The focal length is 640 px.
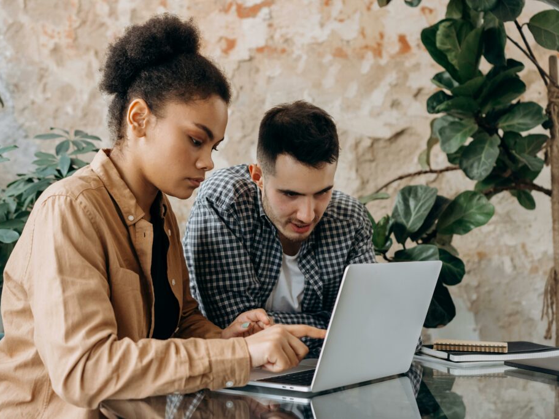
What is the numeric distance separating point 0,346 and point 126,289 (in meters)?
0.27

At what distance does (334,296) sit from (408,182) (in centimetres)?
111

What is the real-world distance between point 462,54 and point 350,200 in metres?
0.71

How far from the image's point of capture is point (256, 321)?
1.51m

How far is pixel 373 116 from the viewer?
2.94 meters

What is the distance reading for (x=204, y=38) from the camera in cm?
296

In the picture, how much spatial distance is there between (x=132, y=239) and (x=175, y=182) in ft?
0.50

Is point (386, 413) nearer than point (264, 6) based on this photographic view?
Yes

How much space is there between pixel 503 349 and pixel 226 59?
1.91 m

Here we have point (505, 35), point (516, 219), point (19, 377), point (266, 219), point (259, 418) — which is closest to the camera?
point (259, 418)

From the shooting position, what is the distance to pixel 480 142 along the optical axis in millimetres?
2302

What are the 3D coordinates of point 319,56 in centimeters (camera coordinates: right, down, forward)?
(18, -70, 294)

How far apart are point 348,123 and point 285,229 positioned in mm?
1245

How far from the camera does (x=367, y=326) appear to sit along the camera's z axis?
4.06ft

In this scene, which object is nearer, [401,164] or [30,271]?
[30,271]

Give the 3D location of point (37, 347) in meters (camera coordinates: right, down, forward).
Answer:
(-0.45, 0.26, 1.20)

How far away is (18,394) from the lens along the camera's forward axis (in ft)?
4.09

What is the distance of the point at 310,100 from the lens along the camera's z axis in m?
2.95

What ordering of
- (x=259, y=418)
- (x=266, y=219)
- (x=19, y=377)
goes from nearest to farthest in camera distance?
1. (x=259, y=418)
2. (x=19, y=377)
3. (x=266, y=219)

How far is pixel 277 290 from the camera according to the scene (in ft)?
6.46

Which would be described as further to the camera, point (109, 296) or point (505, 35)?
point (505, 35)

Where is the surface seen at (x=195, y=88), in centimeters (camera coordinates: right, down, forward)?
(-18, -26, 136)

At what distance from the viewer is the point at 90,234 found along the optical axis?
1.20 meters
